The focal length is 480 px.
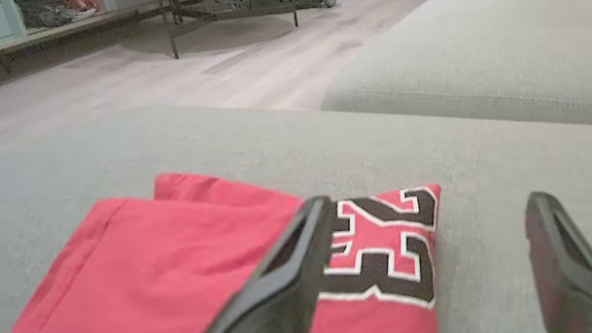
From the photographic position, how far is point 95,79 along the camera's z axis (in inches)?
86.25

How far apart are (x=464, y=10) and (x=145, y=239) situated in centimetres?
85.1

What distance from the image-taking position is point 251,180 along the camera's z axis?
41.9cm

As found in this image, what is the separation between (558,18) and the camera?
813mm

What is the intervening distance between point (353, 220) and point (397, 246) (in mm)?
31

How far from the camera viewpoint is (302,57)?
6.834ft

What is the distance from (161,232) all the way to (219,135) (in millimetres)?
231

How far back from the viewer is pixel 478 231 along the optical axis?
0.304 m

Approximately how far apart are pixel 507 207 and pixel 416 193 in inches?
3.48

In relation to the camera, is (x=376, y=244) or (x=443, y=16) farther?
(x=443, y=16)

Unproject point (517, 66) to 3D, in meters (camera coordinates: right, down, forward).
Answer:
(0.315, -0.143, 0.644)

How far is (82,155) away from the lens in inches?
21.44

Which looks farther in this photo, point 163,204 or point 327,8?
point 327,8

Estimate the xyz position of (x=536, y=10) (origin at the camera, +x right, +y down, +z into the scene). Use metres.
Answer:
(0.475, -0.315, 0.880)

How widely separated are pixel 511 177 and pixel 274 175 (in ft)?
0.631

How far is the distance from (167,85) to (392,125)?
1642 millimetres

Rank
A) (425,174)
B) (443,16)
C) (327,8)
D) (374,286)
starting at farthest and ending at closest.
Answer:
(327,8)
(443,16)
(425,174)
(374,286)

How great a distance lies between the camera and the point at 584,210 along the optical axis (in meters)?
0.298

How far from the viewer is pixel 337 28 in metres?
2.468

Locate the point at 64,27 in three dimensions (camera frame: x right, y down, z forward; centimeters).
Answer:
(-102.3, -63.4, 244.1)

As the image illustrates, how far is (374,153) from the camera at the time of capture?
1.397 ft

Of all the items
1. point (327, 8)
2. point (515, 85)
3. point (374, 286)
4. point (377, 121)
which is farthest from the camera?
point (327, 8)

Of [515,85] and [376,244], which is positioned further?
[515,85]
